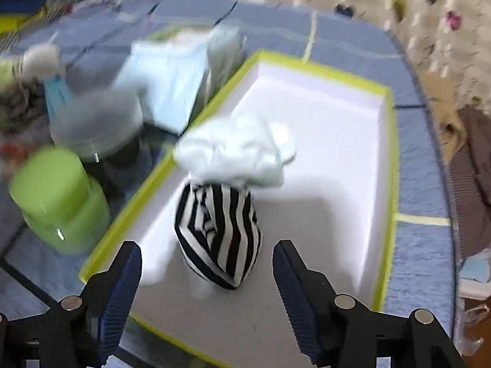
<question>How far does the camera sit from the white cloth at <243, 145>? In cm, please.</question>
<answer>16.5 cm</answer>
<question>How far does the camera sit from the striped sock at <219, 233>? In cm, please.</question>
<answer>15.7 cm</answer>
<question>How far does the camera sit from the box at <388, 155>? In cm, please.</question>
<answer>19.6 cm</answer>
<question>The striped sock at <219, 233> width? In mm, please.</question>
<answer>53 mm</answer>
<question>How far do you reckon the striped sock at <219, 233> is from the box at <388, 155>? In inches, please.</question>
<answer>6.1 in</answer>
